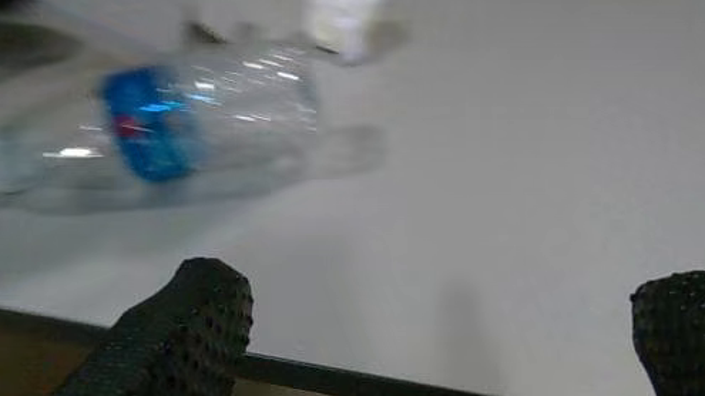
Operator: How wide must the gripper open to fit around the blue label located at (153,120), in cm?
Robot: 3.3
Operator: How long is the blue label located at (153,120) from one end to the other, in cm?
Robot: 4.9
Operator: how far between the blue label located at (153,120) and the bottle located at (212,123)
Answer in cm.
Robot: 2.6
